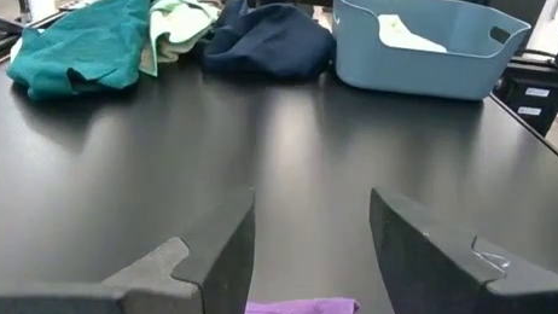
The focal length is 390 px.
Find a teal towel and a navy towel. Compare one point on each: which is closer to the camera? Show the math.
Teal towel: pixel (77, 58), depth ≈ 48.0 cm
Navy towel: pixel (271, 44), depth ≈ 57.5 cm
Comparison: 48.0 < 57.5
Closer to the camera: teal towel
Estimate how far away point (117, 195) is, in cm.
33.0
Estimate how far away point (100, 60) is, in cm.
49.6
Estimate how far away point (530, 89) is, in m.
0.733
